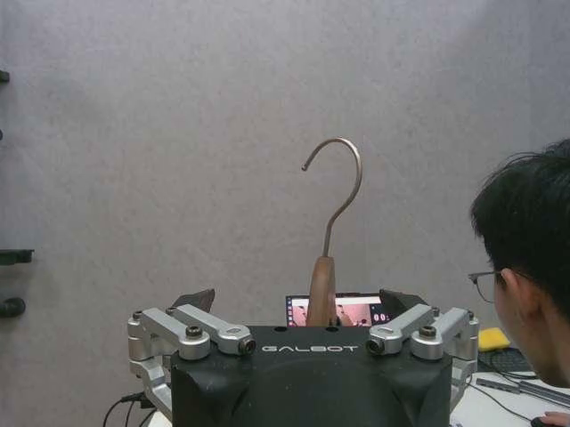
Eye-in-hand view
What's the range from the camera to point (x=239, y=221)?
[A] 114.4 cm [B] 72.4 cm
[A] 114.4 cm
Depth estimate for point (x=172, y=44), please.
[A] 215.3 cm [B] 114.0 cm [C] 60.3 cm [D] 31.9 cm
[B] 114.0 cm
What's the depth to point (x=532, y=48)?
[A] 76.8 cm [B] 202.8 cm [C] 124.8 cm [D] 329.6 cm
[C] 124.8 cm
Do you think point (x=525, y=130) or point (x=542, y=221) is closer to the camera?
[A] point (x=542, y=221) [B] point (x=525, y=130)
[A] point (x=542, y=221)
Please tell me the depth of point (x=291, y=100) as seen from the camera.
[A] 117.2 cm [B] 215.7 cm
[A] 117.2 cm
is point (x=166, y=267) closer than 79 cm to the camera
[A] No [B] Yes
[A] No
